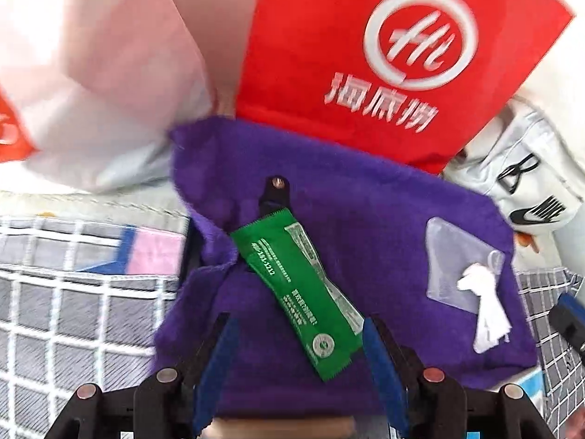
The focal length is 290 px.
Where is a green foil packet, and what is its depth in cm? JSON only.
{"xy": [275, 245], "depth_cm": 21.0}
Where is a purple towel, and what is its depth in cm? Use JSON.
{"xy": [365, 210], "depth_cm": 26.0}
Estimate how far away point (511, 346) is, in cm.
23.2
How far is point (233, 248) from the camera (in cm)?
18.0
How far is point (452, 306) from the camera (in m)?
0.25
